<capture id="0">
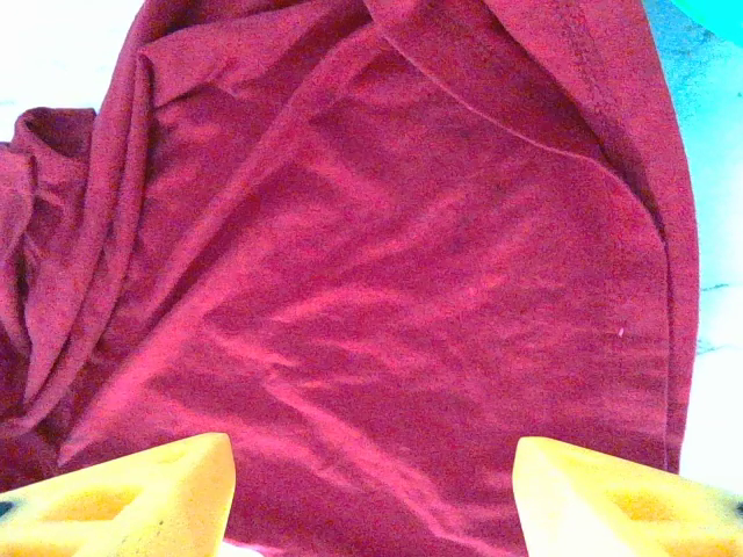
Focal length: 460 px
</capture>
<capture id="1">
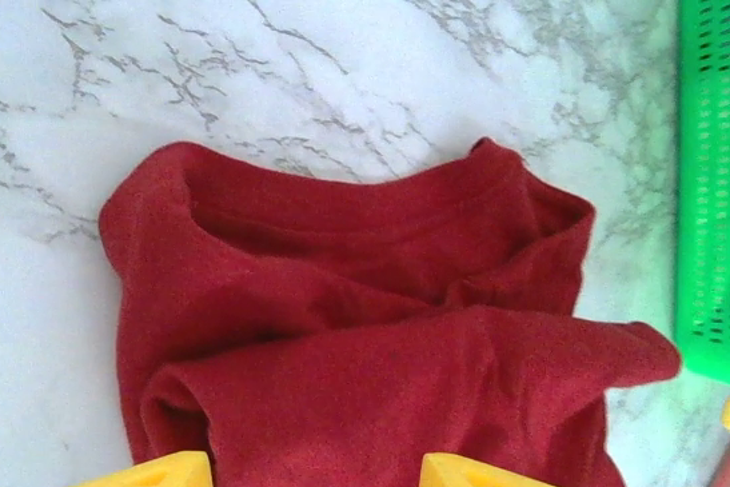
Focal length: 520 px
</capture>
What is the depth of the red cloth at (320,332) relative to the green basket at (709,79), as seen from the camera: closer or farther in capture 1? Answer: Closer.
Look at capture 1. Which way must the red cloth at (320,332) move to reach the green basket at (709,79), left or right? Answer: Right.
